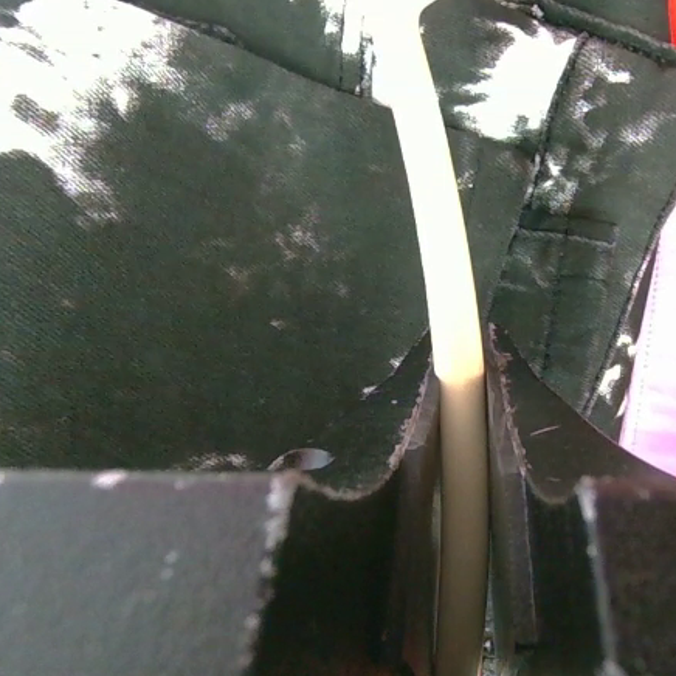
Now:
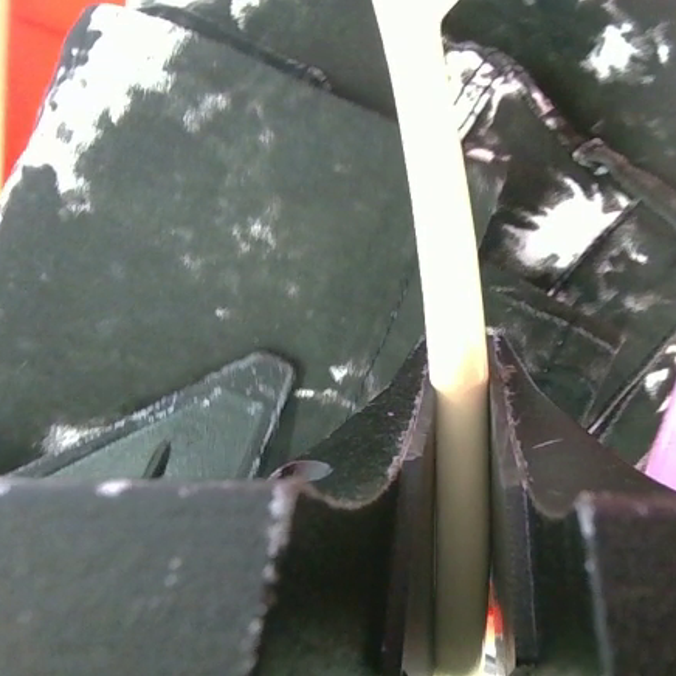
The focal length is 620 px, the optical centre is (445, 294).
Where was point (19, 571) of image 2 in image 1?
on the gripper
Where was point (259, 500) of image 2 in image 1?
on the gripper
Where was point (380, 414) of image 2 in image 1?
on the gripper
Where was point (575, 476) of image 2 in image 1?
on the gripper
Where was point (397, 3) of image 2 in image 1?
out of view
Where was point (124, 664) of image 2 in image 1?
on the gripper
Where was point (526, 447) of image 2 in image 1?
on the gripper
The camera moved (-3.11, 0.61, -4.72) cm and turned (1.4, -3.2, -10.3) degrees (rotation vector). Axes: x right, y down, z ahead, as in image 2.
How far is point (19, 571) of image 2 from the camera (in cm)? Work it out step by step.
Same point in image 1: it moves with the camera, so can't triangulate
Depth by eye: about 3.2 cm
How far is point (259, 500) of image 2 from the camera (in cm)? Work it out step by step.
Same point in image 1: it moves with the camera, so can't triangulate
Depth by eye: about 3.4 cm
